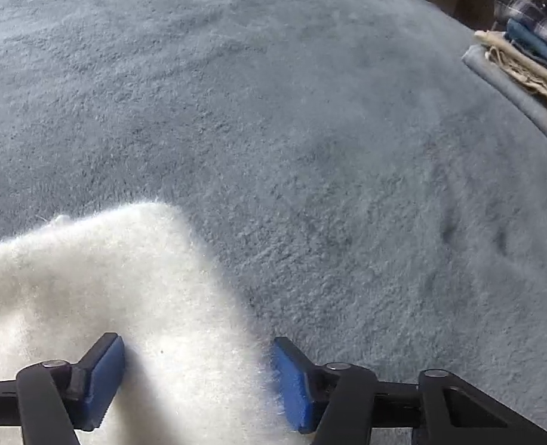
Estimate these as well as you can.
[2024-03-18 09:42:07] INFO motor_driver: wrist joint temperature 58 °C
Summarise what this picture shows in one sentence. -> Blue-tipped gripper fingers are over a fluffy off-white fabric item lying on a soft grey-blue surface, with a stack of folded fabrics in the top right corner.
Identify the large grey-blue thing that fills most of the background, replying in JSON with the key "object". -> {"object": "soft fabric surface, like a blanket or bedspread"}
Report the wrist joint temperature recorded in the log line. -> 58 °C
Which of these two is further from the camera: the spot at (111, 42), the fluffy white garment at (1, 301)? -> The spot at (111, 42).
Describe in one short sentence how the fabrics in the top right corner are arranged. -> They are folded and stacked in a pile.
